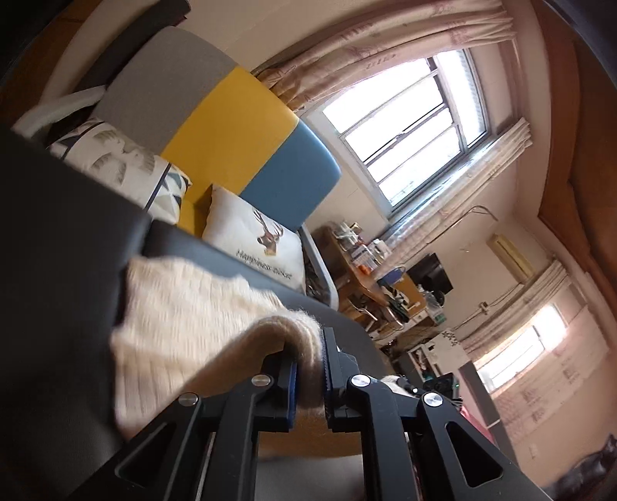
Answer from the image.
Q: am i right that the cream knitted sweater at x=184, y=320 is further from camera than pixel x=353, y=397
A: Yes
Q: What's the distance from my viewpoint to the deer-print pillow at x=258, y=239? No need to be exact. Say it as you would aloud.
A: Eighty-eight centimetres
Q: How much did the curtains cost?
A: Can't tell from the photo
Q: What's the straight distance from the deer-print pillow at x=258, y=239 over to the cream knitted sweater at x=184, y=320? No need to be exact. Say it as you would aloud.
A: Sixty-three centimetres
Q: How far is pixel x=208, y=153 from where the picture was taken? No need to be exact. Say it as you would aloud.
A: Seventy-eight centimetres
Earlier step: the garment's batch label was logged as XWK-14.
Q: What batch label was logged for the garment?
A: XWK-14
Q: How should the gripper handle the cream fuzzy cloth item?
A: Pinch a fold of the fabric gently and lift it slowly so it doesn't snag or stretch.
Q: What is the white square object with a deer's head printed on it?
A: A pillow
